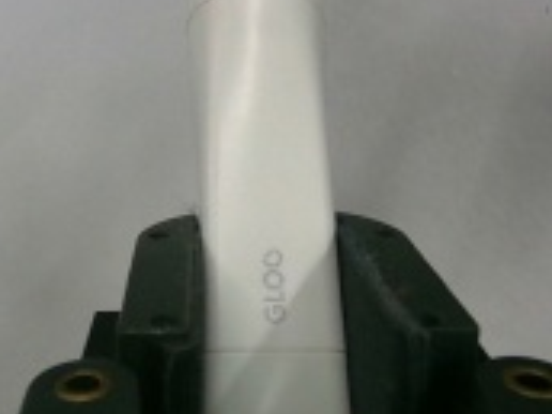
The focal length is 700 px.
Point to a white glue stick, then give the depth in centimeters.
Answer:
(264, 184), 8.6 centimeters

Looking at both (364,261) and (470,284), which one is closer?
(364,261)

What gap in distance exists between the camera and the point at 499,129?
235 mm

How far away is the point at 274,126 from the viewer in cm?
9.0

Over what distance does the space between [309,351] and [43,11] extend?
203 mm

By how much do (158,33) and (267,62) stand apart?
160 mm

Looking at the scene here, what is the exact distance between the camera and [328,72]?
0.793ft

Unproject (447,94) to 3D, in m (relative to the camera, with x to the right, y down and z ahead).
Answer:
(0.057, -0.038, 0.243)

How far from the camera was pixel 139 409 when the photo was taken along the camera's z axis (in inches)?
2.50

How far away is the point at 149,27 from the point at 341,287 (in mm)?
182

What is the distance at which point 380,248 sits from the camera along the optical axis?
87 millimetres

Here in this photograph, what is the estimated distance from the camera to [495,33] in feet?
0.883

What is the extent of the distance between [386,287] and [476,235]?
5.25 inches

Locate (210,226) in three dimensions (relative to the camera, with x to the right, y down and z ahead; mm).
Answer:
(-8, 2, 86)

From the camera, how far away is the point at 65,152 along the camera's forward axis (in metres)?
0.202

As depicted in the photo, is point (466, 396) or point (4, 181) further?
point (4, 181)

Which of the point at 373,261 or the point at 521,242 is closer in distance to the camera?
the point at 373,261

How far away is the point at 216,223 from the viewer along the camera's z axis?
0.086m
